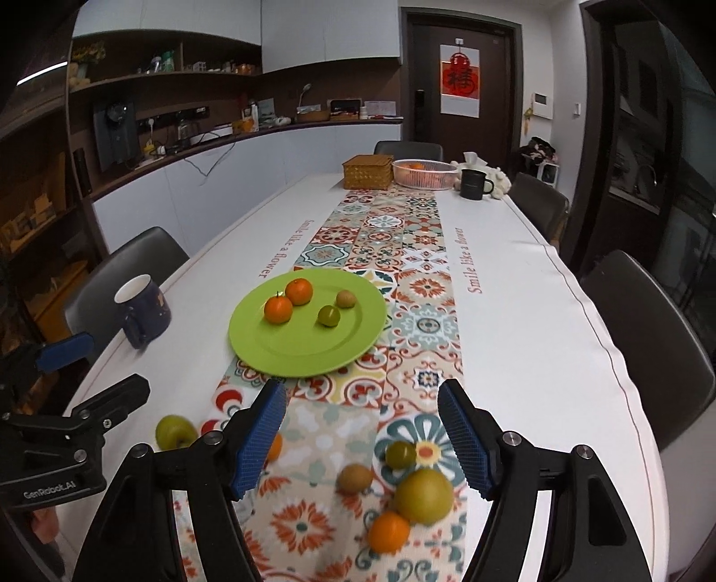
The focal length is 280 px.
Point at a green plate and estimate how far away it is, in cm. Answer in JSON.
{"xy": [277, 353], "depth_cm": 33.2}
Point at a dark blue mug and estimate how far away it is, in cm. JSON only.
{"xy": [143, 310], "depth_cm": 33.0}
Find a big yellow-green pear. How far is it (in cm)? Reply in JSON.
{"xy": [423, 495], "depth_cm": 16.7}
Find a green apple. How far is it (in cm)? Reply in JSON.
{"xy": [174, 432], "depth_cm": 20.4}
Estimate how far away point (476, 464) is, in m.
0.072
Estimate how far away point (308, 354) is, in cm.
33.2
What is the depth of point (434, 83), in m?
1.663
